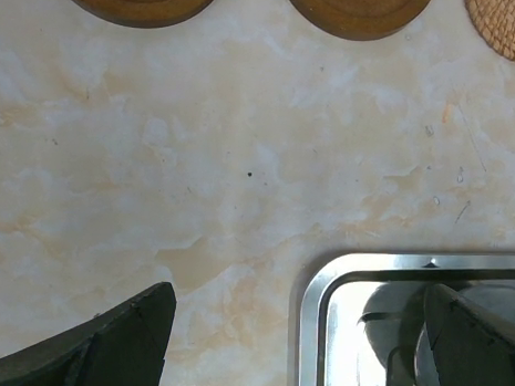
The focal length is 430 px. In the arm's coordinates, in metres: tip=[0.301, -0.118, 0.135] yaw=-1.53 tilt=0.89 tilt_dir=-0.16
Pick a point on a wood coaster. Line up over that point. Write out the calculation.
Wood coaster: at (353, 7)
Where the gripper would land: (253, 271)
Gap right in the picture: about 0.059 m
Gap up in the picture: about 0.161 m
Picture right, in the arm's axes = (cos(yaw), sin(yaw)) = (cos(-1.53), sin(-1.53)) = (0.041, -0.999)
Picture up, in the arm's axes = (-sin(yaw), cos(yaw)) = (0.999, 0.041)
Move = gap right * picture right + gap up * picture up = 0.059 * (0.041, -0.999) + 0.161 * (0.999, 0.041) = (0.163, -0.052) m
New position = tip + move = (0.301, -0.118) + (0.163, -0.052) = (0.464, -0.170) m
Length of the move = sqrt(0.163^2 + (-0.052)^2) = 0.171 m
Lined up before the move (within 0.02 m)? 0.171 >= 0.02, so no
